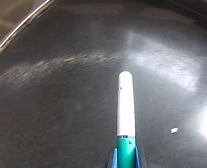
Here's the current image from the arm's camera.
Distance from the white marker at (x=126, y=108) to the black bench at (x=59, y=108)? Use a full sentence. The distance from the black bench at (x=59, y=108) to the white marker at (x=126, y=108) is 12.8 cm.
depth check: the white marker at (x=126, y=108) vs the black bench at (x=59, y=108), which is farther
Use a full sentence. In this photo, of the white marker at (x=126, y=108) and the black bench at (x=59, y=108), the more distant one is the black bench.
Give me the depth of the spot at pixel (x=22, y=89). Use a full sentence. The scene depth at the spot at pixel (x=22, y=89) is 24.3 cm.
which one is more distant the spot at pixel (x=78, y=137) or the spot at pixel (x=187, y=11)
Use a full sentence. Between the spot at pixel (x=78, y=137) and the spot at pixel (x=187, y=11), the one lying at greater depth is the spot at pixel (x=187, y=11).
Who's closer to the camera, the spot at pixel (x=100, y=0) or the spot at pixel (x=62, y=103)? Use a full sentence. The spot at pixel (x=100, y=0) and the spot at pixel (x=62, y=103) differ in depth, and the closer of them is the spot at pixel (x=62, y=103).
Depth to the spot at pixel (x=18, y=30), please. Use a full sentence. Looking through the camera, the spot at pixel (x=18, y=30) is about 30.8 cm away.
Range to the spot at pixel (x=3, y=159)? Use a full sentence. The spot at pixel (x=3, y=159) has a depth from the camera of 19.3 cm.
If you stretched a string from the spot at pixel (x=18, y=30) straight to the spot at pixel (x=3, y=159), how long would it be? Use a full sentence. The segment joining the spot at pixel (x=18, y=30) and the spot at pixel (x=3, y=159) has a length of 25.2 cm.
